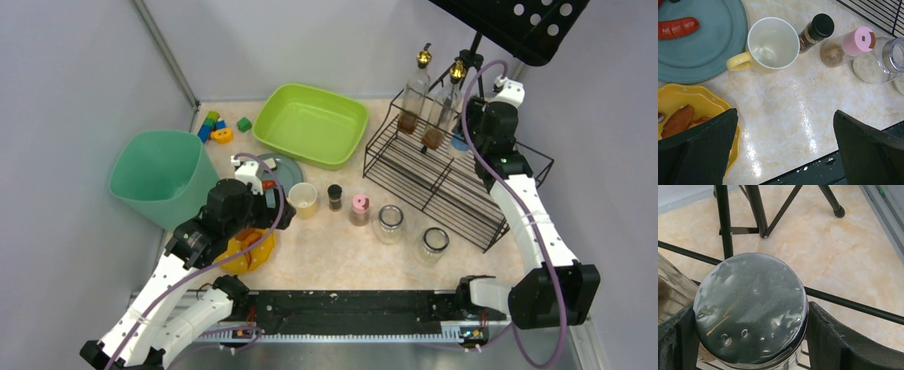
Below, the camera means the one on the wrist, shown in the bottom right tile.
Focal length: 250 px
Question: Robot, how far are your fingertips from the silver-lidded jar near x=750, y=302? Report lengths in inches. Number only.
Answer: 1.1

